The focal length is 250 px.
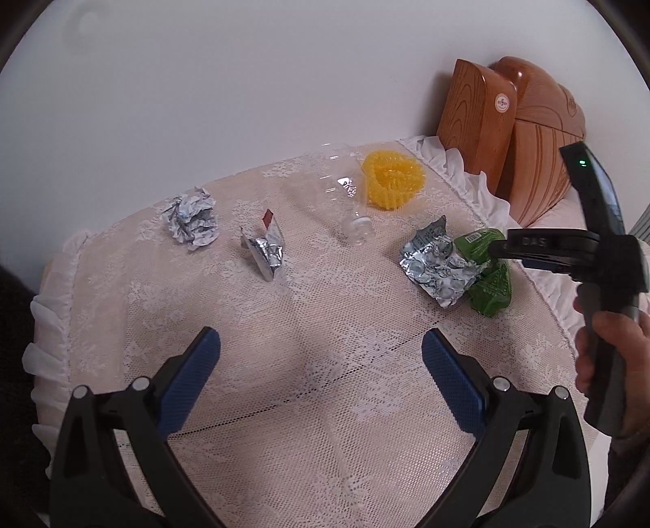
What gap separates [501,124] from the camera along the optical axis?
305 mm

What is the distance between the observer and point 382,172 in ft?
0.887

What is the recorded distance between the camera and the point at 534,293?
223mm

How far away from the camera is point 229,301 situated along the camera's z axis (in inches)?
8.53

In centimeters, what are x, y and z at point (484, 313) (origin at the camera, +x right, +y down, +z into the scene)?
(16.4, 4.9, 21.0)

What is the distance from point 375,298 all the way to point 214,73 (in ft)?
0.977

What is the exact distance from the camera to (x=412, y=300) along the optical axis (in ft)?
0.733

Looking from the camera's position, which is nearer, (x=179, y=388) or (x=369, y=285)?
(x=179, y=388)

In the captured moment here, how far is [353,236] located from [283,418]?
18.6cm

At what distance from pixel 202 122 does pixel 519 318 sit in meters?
0.430

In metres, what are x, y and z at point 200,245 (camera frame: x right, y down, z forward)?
(-0.130, -0.021, 0.250)

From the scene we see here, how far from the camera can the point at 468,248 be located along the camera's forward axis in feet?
0.822

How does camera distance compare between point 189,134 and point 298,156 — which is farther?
point 298,156

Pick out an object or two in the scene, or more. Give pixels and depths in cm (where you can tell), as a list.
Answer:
- clear plastic bottle [348, 203]
- lace-covered table [308, 324]
- small foil packet [265, 247]: 21.0 cm
- yellow foam net [393, 179]

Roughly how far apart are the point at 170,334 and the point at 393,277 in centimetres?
21.9

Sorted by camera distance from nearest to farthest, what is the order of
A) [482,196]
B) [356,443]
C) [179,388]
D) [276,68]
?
[179,388], [356,443], [276,68], [482,196]

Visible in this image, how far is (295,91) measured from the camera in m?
0.265

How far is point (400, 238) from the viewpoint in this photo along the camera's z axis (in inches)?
10.50
